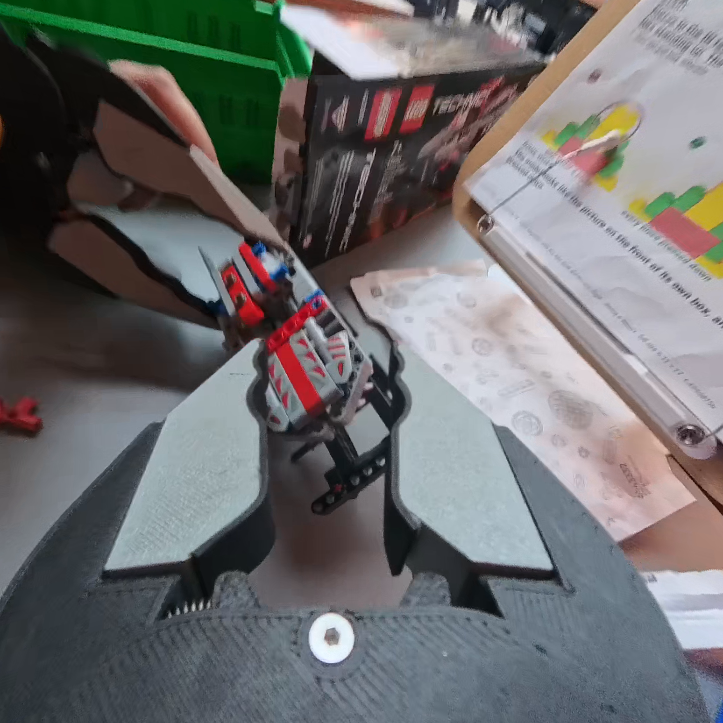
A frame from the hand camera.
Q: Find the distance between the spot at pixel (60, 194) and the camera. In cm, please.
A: About 17.7 centimeters
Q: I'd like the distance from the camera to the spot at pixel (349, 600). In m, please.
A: About 0.185 meters
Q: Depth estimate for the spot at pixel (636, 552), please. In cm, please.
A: About 25.7 centimeters
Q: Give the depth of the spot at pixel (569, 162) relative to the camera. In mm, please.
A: About 296 millimeters
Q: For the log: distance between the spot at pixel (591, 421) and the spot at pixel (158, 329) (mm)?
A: About 310 millimeters
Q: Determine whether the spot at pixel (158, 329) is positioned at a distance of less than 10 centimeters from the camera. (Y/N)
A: N
